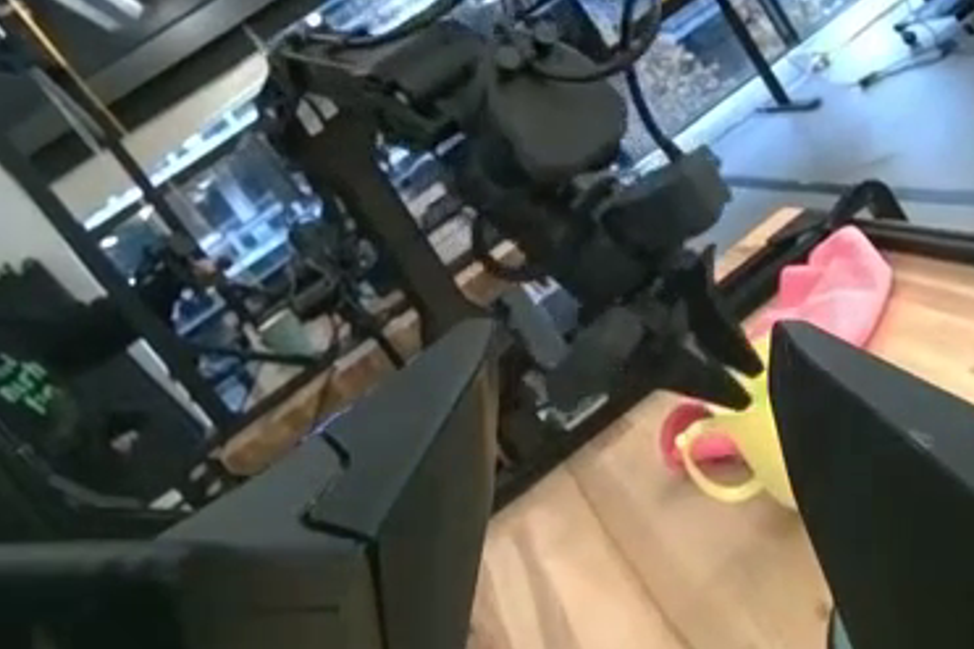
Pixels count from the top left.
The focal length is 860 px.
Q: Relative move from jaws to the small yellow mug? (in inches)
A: 3.7 right, then 9.9 down, then 13.8 forward
